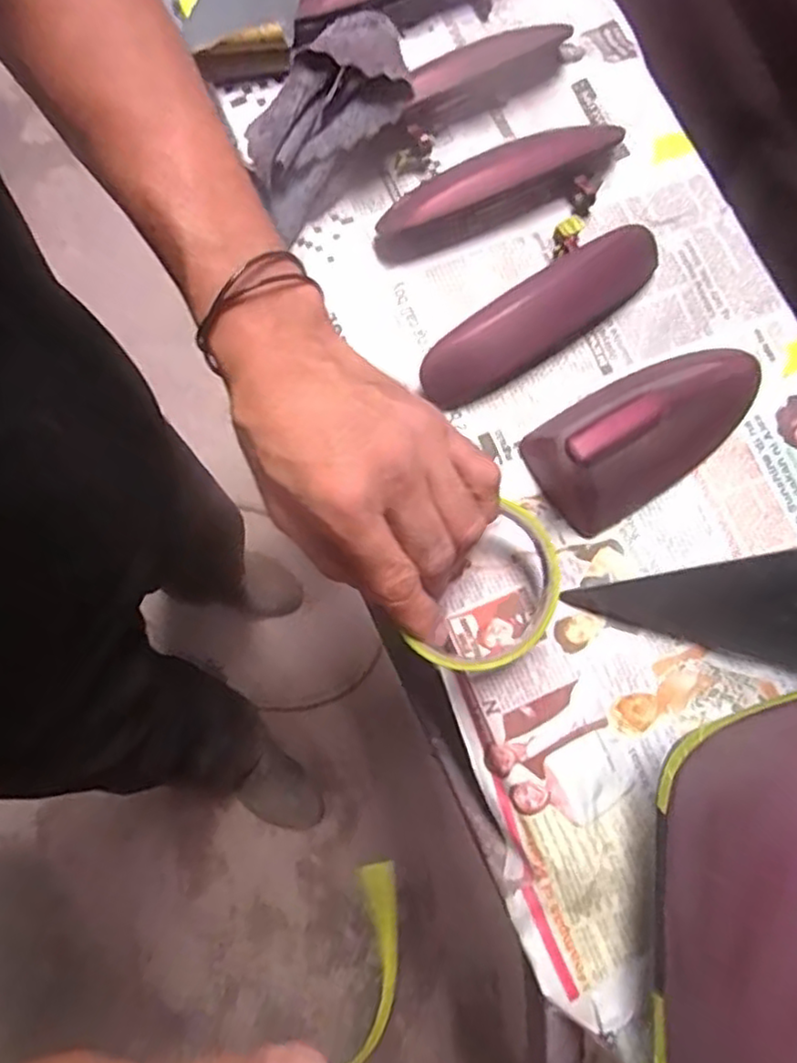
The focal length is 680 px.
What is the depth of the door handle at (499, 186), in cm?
42.2
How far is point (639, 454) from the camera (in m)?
0.325
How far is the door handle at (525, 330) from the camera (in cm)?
40.0
